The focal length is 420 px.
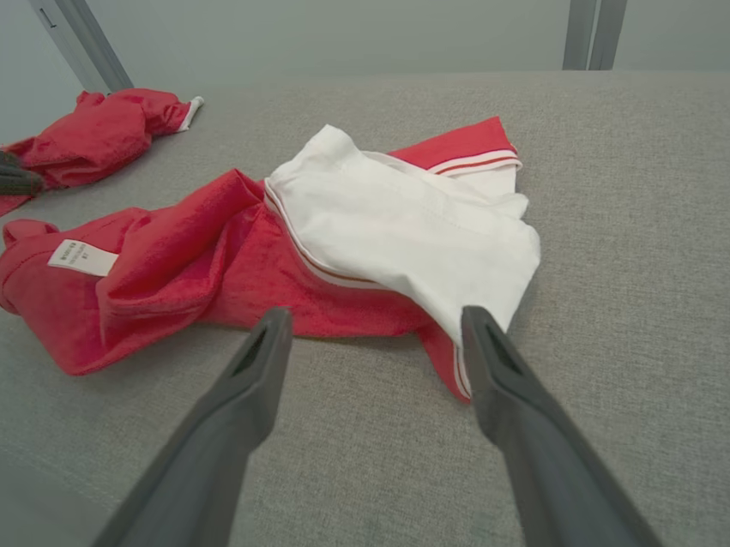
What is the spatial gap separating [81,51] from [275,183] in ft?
3.160

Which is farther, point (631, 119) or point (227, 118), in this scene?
point (227, 118)

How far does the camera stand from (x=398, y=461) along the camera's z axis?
202 millimetres

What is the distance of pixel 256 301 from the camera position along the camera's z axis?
0.245 m

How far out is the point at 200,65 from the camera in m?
0.926

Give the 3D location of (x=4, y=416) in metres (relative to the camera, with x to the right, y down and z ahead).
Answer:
(-0.260, 0.103, 0.290)

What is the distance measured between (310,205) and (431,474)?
0.470 ft

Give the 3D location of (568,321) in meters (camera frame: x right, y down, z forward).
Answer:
(0.107, 0.025, 0.223)

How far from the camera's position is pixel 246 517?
0.692 feet

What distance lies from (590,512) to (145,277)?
23.2 centimetres

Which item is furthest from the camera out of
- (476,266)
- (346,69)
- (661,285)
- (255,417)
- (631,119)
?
(346,69)

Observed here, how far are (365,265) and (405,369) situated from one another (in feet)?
0.213

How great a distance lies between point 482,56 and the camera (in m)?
0.717

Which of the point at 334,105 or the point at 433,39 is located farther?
the point at 433,39

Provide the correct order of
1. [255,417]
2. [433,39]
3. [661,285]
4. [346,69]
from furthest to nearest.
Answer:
1. [346,69]
2. [433,39]
3. [661,285]
4. [255,417]

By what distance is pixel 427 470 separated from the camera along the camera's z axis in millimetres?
197

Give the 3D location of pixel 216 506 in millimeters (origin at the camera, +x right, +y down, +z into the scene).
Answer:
(-23, 36, 63)

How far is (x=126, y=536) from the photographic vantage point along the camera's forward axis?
2.08 inches

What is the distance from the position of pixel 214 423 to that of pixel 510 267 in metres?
0.169

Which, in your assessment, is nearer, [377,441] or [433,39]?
[377,441]

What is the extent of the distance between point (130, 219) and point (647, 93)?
0.431 metres

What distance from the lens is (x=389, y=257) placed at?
20.2 centimetres

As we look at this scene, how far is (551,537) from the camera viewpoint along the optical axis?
0.204 feet
